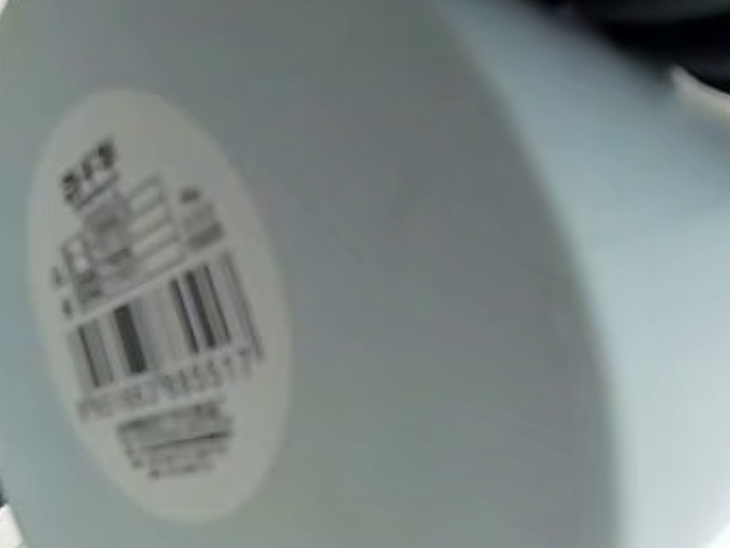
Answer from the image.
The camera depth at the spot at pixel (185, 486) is 6.7 centimetres.
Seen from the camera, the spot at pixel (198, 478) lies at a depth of 6.6 centimetres.
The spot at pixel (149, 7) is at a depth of 6.1 centimetres.
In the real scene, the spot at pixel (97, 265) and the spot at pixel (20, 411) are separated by 2.8 centimetres, point to point.
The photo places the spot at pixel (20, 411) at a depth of 8.2 centimetres.
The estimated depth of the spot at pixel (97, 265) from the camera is 6.8 centimetres.
